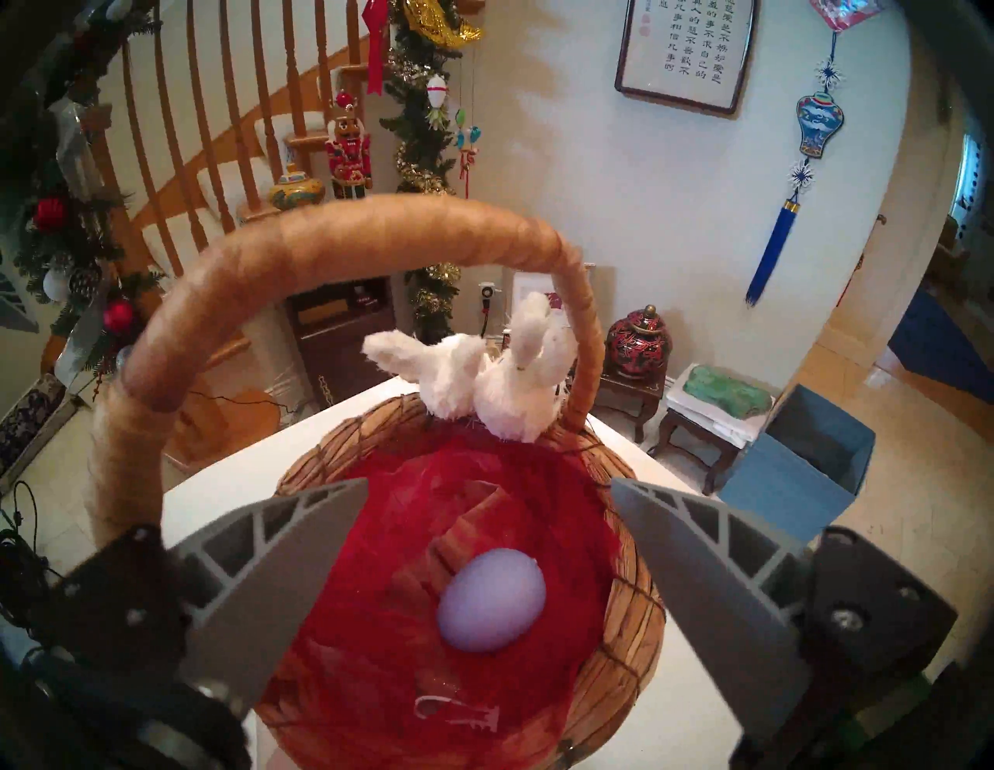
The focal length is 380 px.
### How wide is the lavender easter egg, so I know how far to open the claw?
approx. 53 millimeters

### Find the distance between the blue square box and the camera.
approx. 977 millimeters

